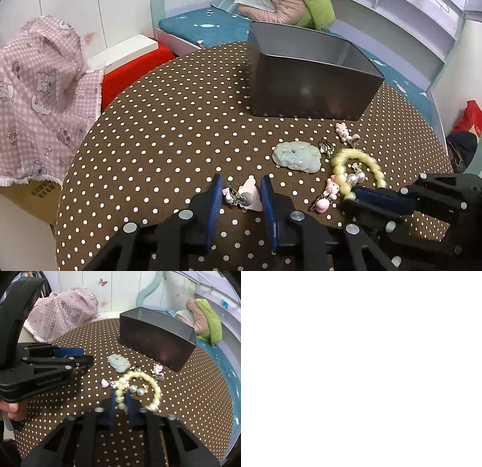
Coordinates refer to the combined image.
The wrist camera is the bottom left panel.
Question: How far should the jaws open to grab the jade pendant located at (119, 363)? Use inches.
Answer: Best guess: 1.1 inches.

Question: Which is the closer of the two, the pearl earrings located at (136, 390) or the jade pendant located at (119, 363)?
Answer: Pretty sure it's the pearl earrings.

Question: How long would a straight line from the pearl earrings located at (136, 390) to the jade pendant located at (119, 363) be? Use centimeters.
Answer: Somewhere around 5.4 centimeters.

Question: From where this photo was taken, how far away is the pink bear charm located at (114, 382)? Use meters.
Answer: I'd say 0.135 meters.

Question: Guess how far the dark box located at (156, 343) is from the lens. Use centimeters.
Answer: Close to 14.8 centimeters.

